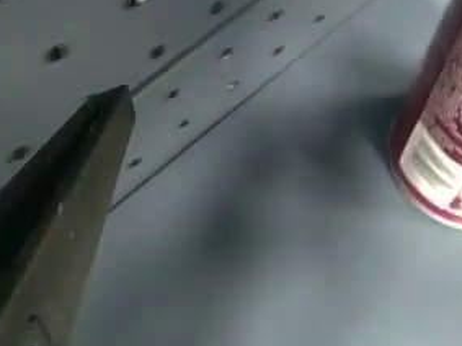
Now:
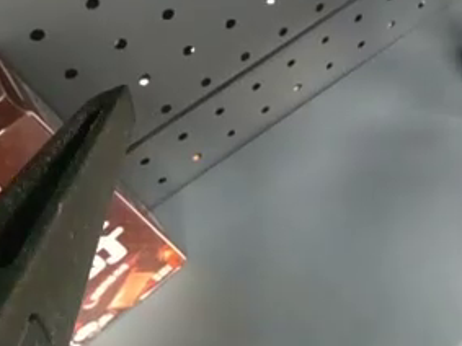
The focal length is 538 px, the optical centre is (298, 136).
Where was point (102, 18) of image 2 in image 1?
out of view
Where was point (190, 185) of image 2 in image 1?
out of view
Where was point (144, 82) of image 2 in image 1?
out of view
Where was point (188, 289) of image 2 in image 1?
out of view
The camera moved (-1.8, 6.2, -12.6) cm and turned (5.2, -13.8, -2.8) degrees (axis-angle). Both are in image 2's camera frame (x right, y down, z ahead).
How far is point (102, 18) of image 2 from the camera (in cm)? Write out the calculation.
Same point in image 1: out of view, so can't triangulate
Depth by eye ≈ 22.2 cm
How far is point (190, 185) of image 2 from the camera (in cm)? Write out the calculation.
Same point in image 1: out of view, so can't triangulate
Depth by eye ≈ 32.2 cm
